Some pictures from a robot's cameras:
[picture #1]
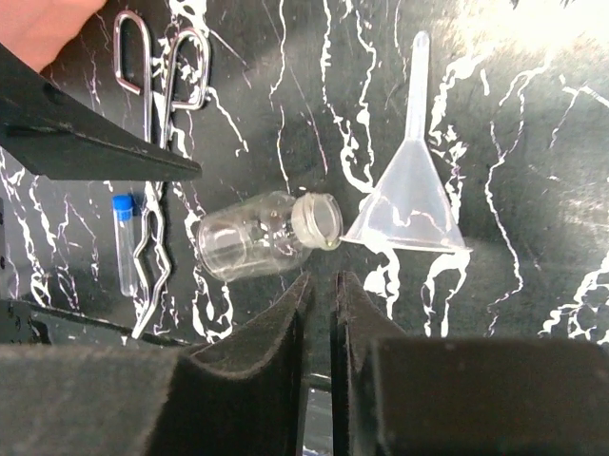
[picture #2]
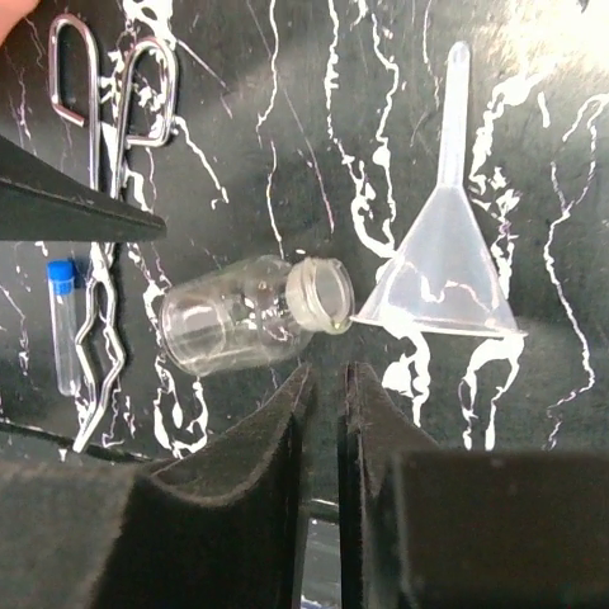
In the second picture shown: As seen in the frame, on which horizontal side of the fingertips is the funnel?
Right.
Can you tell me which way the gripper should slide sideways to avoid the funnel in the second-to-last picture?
Left.
